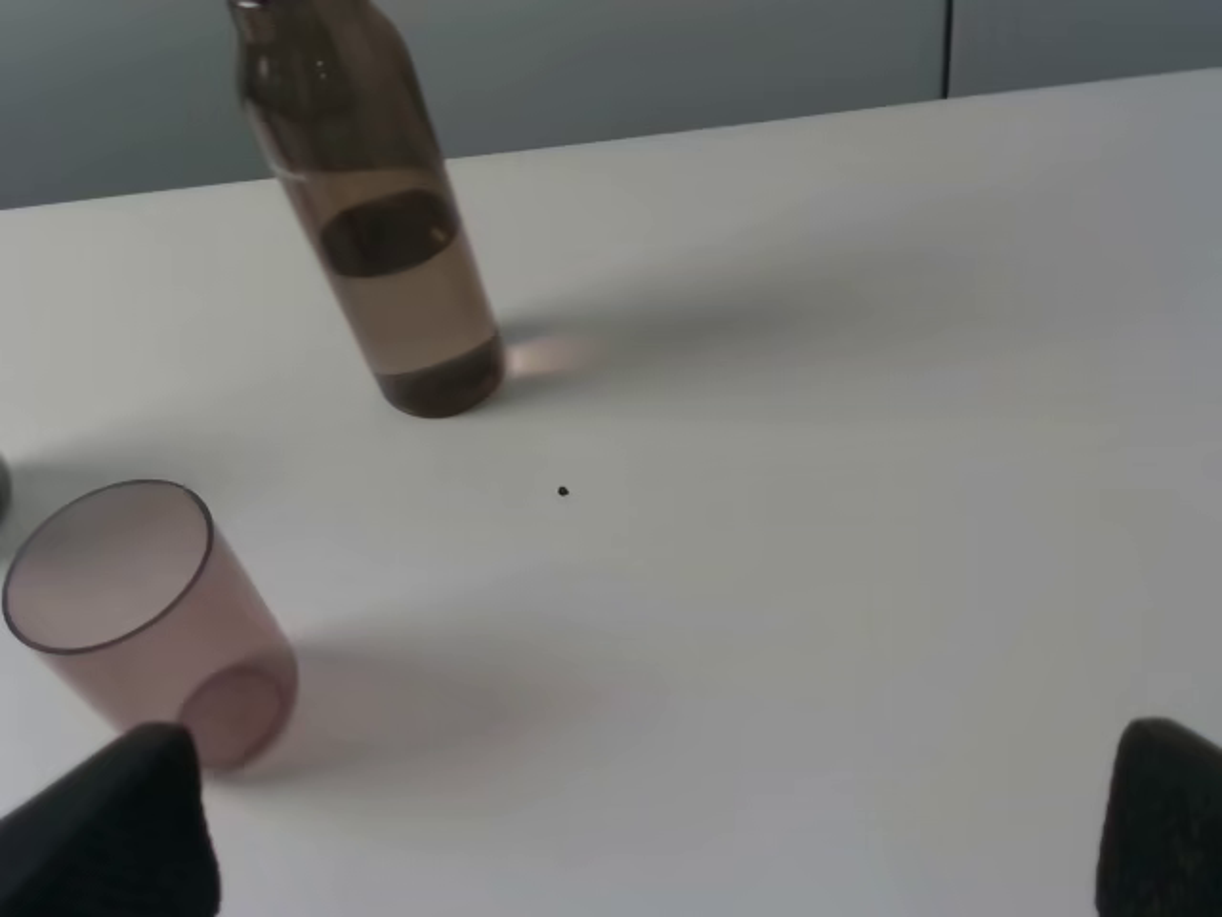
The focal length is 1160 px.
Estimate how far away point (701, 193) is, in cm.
64.0
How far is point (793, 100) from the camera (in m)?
0.82
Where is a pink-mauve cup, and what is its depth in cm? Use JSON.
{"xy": [128, 591], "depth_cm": 41.2}
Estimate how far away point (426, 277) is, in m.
0.49
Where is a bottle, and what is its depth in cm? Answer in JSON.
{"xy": [333, 104], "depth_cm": 42.5}
